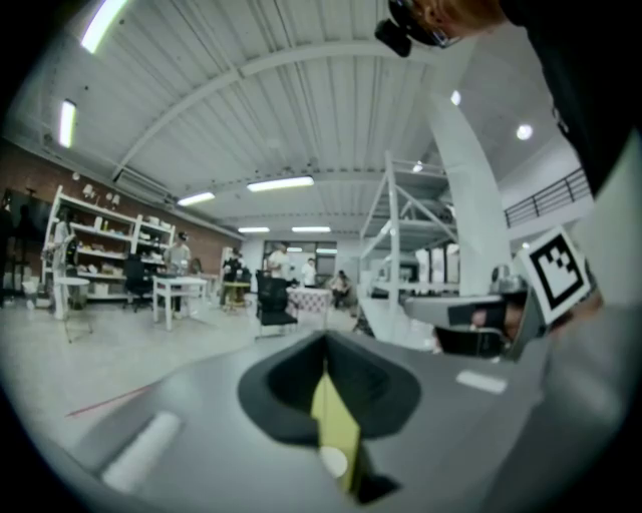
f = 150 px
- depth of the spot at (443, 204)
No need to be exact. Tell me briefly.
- 0.9 m from the camera.
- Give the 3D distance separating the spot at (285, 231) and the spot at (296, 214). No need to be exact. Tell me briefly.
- Estimated: 0.8 m.
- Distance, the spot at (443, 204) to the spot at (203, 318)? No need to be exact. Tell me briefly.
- My estimate is 3.8 m.
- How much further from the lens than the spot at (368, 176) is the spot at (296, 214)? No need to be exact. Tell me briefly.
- Looks like 2.2 m.
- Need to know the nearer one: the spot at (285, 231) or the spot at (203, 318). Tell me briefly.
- The spot at (203, 318), I think.
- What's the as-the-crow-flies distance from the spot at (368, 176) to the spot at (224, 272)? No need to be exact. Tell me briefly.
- Looks like 3.4 m.
